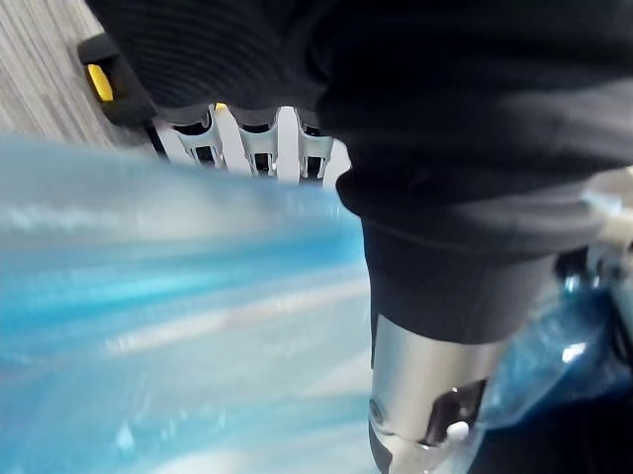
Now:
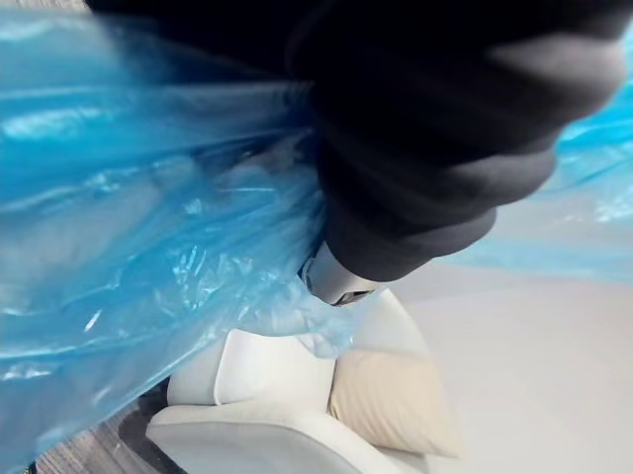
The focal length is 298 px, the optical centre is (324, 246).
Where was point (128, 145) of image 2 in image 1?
out of view
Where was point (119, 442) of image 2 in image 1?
out of view
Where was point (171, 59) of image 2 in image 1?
moved
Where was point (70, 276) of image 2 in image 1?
out of view
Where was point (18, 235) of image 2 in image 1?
out of view
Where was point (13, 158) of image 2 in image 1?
out of view
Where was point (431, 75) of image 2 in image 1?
on the gripper
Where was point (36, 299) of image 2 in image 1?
out of view
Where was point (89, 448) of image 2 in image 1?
out of view
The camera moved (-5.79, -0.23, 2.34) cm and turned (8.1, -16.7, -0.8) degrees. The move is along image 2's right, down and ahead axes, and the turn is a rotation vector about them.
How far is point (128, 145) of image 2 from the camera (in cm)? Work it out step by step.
Same point in image 1: out of view, so can't triangulate
Depth ≈ 8.2 cm
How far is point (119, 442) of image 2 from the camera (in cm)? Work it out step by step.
Same point in image 1: out of view, so can't triangulate
Depth ≈ 68.1 cm
